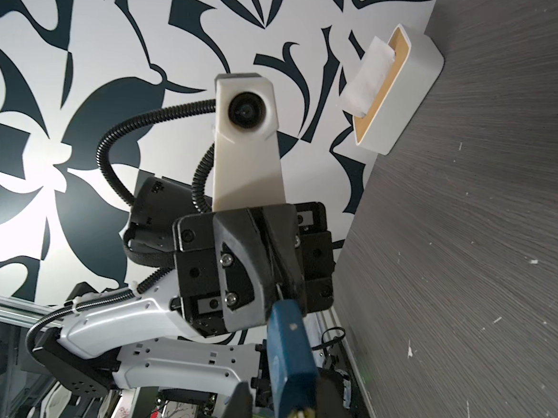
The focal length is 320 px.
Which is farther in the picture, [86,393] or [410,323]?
[86,393]

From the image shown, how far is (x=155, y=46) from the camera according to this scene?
0.628 metres

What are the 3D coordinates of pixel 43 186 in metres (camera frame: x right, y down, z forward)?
(-0.490, -0.043, 0.678)

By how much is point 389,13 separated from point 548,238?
55.0 cm

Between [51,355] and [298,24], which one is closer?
[51,355]

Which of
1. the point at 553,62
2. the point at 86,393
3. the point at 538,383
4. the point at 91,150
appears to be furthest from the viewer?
the point at 91,150

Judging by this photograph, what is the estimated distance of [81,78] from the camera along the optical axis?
0.632 metres

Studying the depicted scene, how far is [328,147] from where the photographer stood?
0.706 m

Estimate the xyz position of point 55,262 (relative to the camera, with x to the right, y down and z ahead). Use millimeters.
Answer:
(-500, 113, 724)

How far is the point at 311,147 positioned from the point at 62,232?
56.9 cm

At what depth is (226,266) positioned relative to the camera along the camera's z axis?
17.5 centimetres

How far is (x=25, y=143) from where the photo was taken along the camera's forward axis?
0.654 meters

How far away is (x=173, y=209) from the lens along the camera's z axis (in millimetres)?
264

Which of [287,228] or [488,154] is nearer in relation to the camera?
[287,228]

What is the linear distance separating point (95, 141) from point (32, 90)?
135 mm

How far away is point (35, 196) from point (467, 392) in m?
0.811

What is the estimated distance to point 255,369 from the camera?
17.36 inches

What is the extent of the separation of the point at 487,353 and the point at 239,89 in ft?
0.964

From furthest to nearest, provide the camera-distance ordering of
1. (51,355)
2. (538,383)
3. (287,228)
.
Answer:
1. (51,355)
2. (538,383)
3. (287,228)

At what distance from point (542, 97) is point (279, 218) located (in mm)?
296

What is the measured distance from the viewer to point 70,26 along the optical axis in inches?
23.94

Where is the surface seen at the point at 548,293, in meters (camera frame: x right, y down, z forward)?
(0.209, 0.062, 0.243)

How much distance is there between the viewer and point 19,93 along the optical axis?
63.0cm
